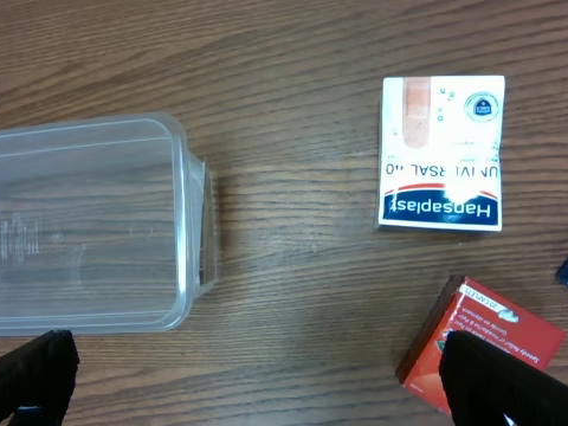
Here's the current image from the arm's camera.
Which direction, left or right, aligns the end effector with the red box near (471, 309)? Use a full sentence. From the hand's current position, the red box near (471, 309) is to the right.
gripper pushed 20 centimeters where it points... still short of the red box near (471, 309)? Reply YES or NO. NO
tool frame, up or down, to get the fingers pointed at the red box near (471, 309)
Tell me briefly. The gripper should go down.
